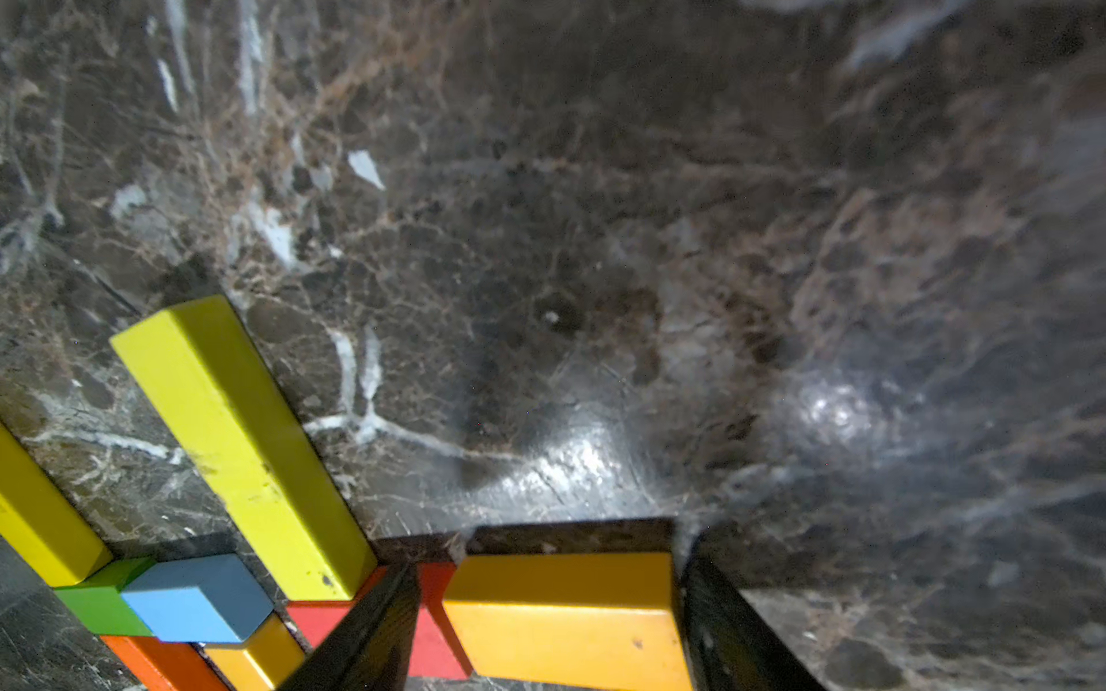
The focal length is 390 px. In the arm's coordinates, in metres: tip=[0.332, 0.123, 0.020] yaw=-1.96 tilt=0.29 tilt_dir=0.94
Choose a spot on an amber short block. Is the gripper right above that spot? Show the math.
Amber short block: pixel (562, 611)
Where the gripper would land: (550, 574)
Gap right in the picture ≈ 0.005 m
Gap up in the picture ≈ -0.003 m
Picture right, in the arm's axes = (cos(yaw), sin(yaw)) = (cos(-1.96), sin(-1.96)) = (-0.379, -0.925)
Picture up, in the arm's axes = (-sin(yaw), cos(yaw)) = (0.925, -0.379)
Move = gap right * picture right + gap up * picture up = 0.005 * (-0.379, -0.925) + (-0.003) * (0.925, -0.379) = (-0.005, -0.003) m
Target = tip + move = (0.332, 0.123) + (-0.005, -0.003) = (0.327, 0.120) m
Distance to move = sqrt((-0.005)^2 + (-0.003)^2) = 0.006 m
Lined up (within 0.02 m)? 0.006 < 0.02, so yes
